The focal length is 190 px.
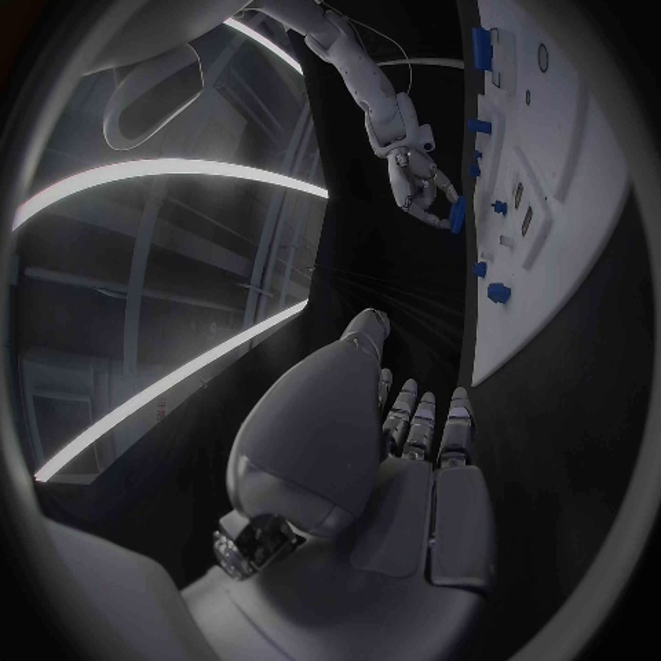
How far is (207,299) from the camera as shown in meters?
1.972

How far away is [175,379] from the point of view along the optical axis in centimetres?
111.4

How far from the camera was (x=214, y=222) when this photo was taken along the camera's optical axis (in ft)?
6.038

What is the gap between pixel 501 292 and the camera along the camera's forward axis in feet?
0.359

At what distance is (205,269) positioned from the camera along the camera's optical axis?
187.1cm

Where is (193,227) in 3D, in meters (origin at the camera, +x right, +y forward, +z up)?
(-1.556, 1.636, 0.927)

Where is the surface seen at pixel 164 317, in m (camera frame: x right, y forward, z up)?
(-1.824, 1.552, 0.127)

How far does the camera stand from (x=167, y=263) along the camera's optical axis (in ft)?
4.736

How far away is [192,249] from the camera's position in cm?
163.3

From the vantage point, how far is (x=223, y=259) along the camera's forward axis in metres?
2.009

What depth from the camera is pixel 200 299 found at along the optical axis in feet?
6.208
